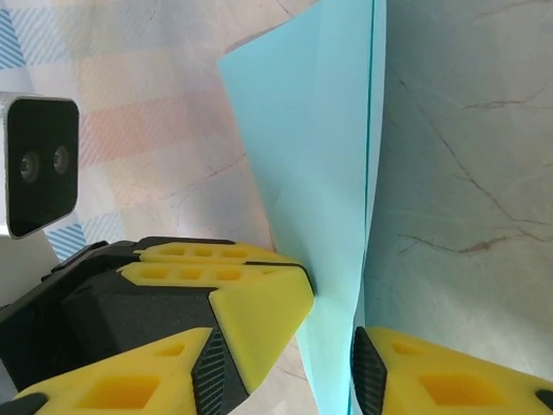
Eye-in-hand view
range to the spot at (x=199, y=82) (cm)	18
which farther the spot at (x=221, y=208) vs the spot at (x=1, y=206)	spot at (x=221, y=208)
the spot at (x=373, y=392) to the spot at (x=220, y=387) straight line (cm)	4
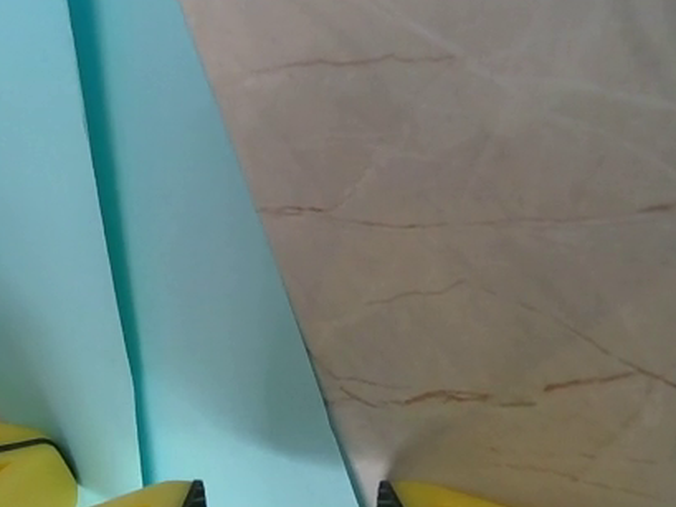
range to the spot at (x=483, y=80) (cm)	6
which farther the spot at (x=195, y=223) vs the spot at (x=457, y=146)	spot at (x=195, y=223)
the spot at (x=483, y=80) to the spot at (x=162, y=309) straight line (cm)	6
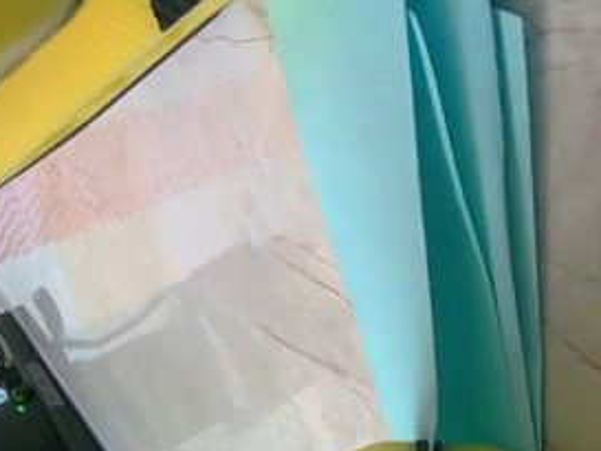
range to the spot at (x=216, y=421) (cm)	20
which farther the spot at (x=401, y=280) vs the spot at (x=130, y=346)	spot at (x=130, y=346)
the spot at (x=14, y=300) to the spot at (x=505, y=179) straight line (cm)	45
